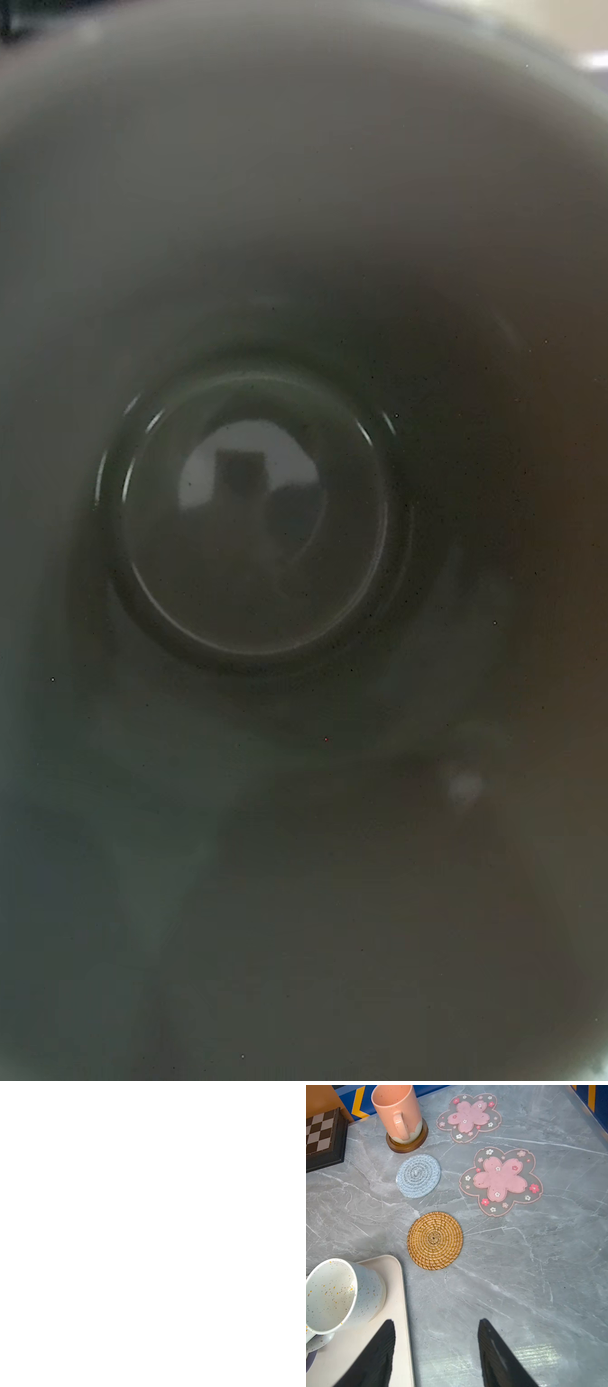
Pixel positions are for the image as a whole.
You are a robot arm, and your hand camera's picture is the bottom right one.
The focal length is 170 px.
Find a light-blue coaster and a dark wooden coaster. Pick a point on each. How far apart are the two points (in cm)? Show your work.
Light-blue coaster: at (418, 1176), depth ≈ 37.8 cm
Dark wooden coaster: at (409, 1146), depth ≈ 41.0 cm
Offset across the image ≈ 8.1 cm
Depth offset = 41.0 − 37.8 = 3.2 cm
Distance = √(offset across the image² + depth offset²) = √(8.1² + 3.2²) = 8.7 cm
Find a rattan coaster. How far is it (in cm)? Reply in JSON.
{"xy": [434, 1240], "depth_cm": 31.9}
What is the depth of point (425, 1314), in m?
0.284
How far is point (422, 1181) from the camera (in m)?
0.370
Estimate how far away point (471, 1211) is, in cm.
33.0
